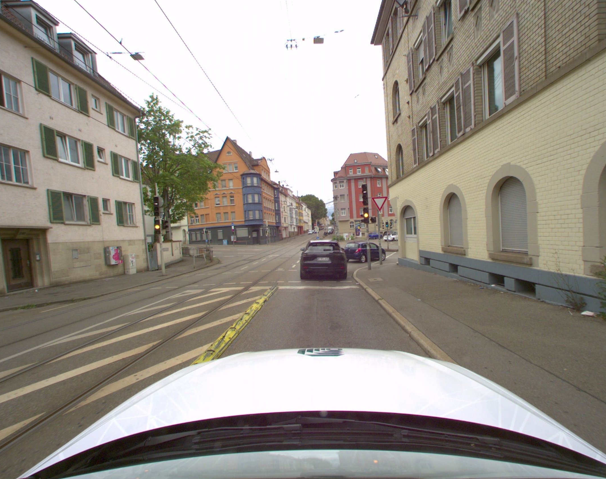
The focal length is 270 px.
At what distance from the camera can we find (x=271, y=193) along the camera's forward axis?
70.5m

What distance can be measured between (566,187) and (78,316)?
35.3ft

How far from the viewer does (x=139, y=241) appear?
62.9 ft

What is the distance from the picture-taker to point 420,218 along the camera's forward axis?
37.2 feet

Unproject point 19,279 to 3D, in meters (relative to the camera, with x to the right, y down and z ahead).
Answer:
(-11.80, 1.66, 12.05)

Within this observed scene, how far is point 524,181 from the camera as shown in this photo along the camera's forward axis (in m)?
5.48

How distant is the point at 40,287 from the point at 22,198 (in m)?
3.76

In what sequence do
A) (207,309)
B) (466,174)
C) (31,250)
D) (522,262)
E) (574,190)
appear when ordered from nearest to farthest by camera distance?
(574,190) < (522,262) < (207,309) < (466,174) < (31,250)

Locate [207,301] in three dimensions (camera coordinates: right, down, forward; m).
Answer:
(-2.64, 1.71, 7.77)

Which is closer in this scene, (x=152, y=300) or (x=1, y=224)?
(x=152, y=300)

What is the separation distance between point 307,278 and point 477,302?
6.83 meters

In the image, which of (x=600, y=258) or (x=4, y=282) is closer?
(x=600, y=258)

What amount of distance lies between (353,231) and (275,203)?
22.1 meters

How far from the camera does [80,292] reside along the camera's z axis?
36.8 feet

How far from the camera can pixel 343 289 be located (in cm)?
915

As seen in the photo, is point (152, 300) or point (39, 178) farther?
point (39, 178)

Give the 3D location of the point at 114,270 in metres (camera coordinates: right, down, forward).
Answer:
(-11.05, 1.83, 16.72)

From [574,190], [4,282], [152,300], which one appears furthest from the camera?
[4,282]

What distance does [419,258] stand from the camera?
11.8m

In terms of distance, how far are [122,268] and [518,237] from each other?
1968cm

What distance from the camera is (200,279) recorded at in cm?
1344

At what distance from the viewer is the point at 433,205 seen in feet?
32.9

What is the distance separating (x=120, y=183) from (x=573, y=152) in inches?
822
